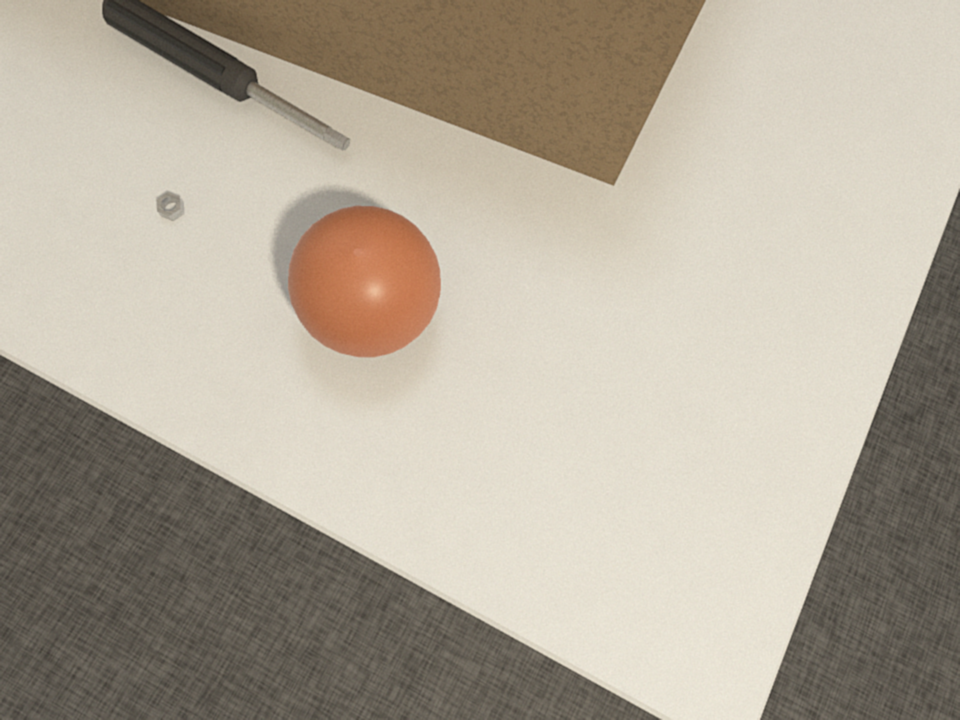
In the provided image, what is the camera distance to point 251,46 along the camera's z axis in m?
0.323

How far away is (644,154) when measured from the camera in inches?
12.72

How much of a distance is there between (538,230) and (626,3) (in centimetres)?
10.6

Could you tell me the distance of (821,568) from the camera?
45.98 inches

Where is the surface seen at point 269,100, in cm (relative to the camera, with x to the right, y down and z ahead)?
(-9.0, -11.1, 30.6)

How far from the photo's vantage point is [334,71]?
0.317 metres

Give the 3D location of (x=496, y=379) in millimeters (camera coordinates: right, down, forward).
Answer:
(7, 8, 293)

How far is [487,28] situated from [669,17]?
0.067 m

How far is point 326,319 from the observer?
24.8cm

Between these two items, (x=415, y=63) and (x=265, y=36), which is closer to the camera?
(x=415, y=63)

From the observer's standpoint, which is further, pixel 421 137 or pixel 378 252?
pixel 421 137

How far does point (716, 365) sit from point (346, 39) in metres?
0.203

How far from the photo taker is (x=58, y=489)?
1128 mm

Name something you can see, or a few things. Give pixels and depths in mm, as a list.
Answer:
- screwdriver (206, 62): 303 mm
- ball (364, 281): 242 mm

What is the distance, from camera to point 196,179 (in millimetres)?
307

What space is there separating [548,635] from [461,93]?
8.58 inches

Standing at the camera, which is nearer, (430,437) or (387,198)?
(430,437)

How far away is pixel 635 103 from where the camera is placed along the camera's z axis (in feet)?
0.862
